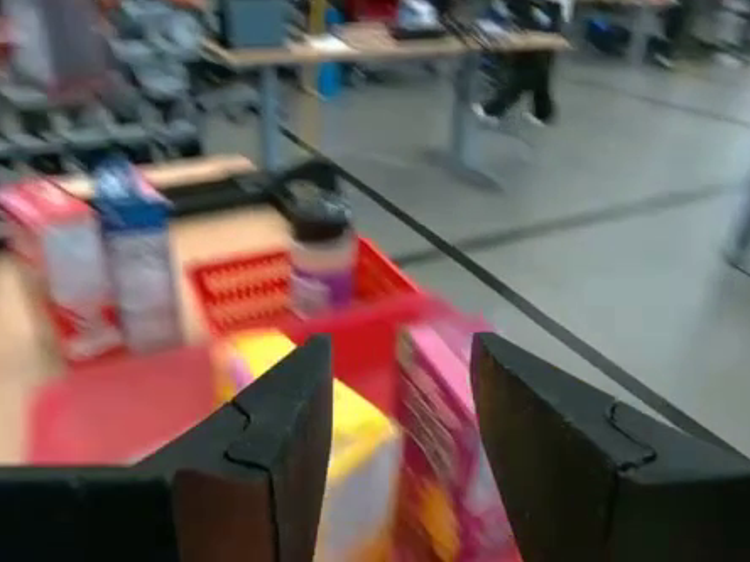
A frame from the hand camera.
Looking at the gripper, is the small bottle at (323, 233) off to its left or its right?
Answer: Confirmed: left.
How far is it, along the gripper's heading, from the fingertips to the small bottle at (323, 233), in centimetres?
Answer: Estimated 26.3 cm.
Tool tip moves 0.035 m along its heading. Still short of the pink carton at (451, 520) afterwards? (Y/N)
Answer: Y
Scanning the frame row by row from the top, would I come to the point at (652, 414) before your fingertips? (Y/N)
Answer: N.
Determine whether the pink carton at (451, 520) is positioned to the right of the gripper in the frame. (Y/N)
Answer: Y
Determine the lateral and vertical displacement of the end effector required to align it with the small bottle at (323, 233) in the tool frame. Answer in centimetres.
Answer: Go 2.7 cm to the left and 5.9 cm down.
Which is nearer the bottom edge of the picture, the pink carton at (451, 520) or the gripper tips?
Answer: The pink carton at (451, 520) is closer to the bottom edge than the gripper tips.
